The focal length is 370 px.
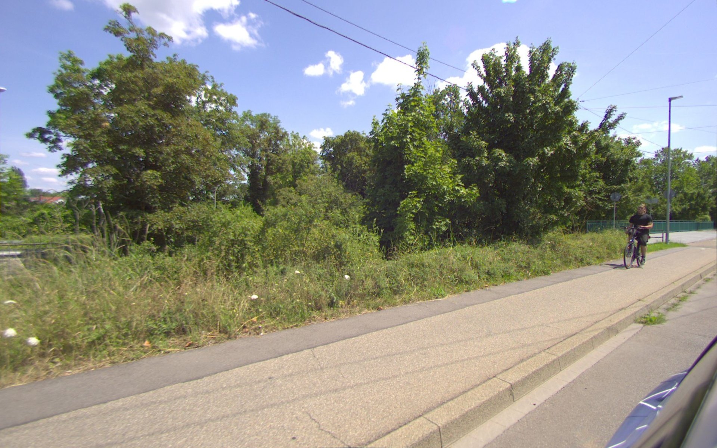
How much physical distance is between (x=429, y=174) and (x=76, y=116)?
13445 millimetres

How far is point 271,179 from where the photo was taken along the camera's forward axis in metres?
34.3

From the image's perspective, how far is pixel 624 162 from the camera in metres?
28.1

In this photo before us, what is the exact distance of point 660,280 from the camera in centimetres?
846

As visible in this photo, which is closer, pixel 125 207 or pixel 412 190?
pixel 412 190

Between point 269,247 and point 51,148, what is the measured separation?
27687 mm

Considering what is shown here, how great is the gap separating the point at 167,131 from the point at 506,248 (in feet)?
41.0

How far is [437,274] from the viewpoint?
6.68 m

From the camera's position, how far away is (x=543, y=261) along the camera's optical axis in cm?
934

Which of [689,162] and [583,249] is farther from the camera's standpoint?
[689,162]

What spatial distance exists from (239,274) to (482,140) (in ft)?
27.3

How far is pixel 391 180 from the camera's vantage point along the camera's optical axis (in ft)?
27.3

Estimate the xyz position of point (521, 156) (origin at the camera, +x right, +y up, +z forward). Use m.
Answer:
(4.77, 1.73, 10.55)

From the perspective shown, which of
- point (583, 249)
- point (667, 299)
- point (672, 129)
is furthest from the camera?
point (672, 129)

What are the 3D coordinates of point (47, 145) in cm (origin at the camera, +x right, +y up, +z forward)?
(-2150, 501, 2603)

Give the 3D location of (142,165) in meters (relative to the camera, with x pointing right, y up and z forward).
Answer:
(-8.14, 2.00, 14.28)

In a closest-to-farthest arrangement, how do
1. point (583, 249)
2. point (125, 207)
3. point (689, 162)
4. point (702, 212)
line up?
1. point (583, 249)
2. point (125, 207)
3. point (702, 212)
4. point (689, 162)

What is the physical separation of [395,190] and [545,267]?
4164mm

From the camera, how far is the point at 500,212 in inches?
436

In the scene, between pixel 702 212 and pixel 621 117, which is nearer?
pixel 621 117

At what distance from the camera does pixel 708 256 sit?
14.6 metres

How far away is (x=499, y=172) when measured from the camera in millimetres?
10551

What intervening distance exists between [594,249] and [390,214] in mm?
7551
